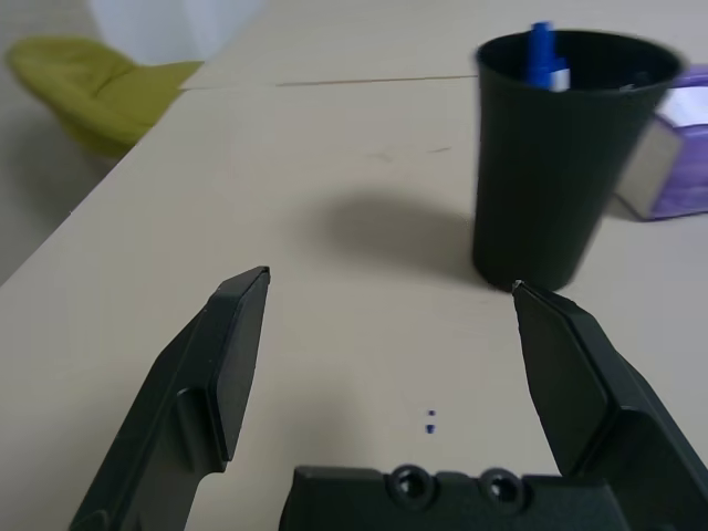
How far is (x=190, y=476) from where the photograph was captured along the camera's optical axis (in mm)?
83

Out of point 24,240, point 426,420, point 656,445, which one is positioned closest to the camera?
point 656,445

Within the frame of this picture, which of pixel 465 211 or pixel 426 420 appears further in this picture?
pixel 465 211

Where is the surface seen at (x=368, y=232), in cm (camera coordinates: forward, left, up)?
(30.0, -1.1, 2.4)

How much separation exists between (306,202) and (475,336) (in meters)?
0.169

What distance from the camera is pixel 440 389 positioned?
211 mm

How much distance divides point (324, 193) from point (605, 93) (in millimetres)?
219

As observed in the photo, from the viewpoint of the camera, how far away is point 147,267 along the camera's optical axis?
30.5cm

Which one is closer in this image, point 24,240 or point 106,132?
point 106,132

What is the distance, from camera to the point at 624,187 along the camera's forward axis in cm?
29.1

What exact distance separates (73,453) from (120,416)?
0.081 feet

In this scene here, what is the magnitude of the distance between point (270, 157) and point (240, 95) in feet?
0.517

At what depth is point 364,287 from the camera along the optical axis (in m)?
0.264

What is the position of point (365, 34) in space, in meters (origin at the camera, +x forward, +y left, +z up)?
(0.590, -0.017, 0.318)

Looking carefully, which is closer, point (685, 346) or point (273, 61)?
point (685, 346)

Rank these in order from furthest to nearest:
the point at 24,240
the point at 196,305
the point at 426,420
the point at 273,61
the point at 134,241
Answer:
the point at 24,240
the point at 273,61
the point at 134,241
the point at 196,305
the point at 426,420

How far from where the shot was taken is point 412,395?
0.210 meters

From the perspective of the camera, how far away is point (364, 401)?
21.1cm

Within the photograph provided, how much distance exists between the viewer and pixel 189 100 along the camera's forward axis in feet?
1.681

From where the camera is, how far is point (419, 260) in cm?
27.5

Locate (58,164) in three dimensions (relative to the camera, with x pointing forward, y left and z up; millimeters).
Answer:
(1000, 684, 240)

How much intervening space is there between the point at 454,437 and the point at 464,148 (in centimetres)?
24.6

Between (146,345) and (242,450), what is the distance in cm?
9.6
